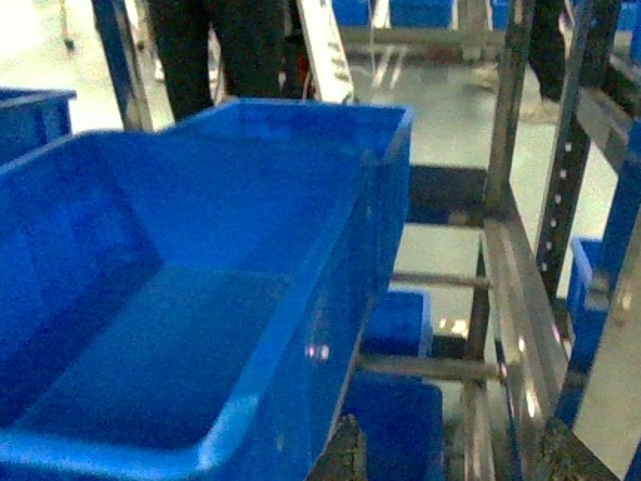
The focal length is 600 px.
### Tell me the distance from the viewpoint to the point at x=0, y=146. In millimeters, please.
It's roughly 1011 millimeters from the lens.

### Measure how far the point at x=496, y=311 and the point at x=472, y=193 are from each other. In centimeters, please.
Close to 37.2 centimeters.

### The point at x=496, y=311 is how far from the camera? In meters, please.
The point at x=496, y=311 sits about 0.747 meters away.

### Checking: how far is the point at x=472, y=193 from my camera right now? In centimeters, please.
It's about 107.1 centimeters away.

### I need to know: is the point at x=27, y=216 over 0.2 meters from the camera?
Yes

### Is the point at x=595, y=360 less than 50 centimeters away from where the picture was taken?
Yes

